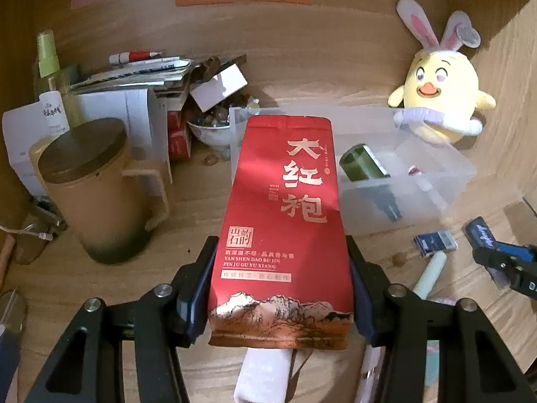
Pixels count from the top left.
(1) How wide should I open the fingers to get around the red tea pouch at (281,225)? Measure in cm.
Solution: 5.2 centimetres
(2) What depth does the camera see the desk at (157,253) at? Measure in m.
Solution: 0.218 metres
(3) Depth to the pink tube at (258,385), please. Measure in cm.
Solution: 12.0 centimetres
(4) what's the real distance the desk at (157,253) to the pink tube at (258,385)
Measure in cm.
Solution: 15.5 centimetres
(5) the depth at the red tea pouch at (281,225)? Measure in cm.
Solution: 10.6 centimetres
